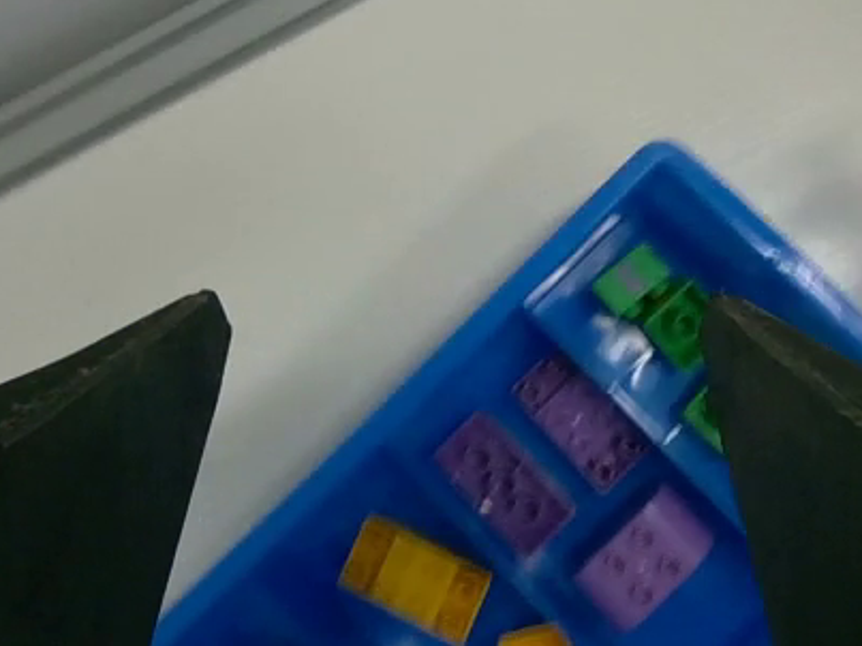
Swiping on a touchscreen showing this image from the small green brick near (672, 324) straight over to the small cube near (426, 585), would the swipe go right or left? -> Left
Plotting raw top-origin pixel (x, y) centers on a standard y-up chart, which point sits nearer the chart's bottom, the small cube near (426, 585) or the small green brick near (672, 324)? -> The small green brick
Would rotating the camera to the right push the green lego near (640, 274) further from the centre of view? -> No
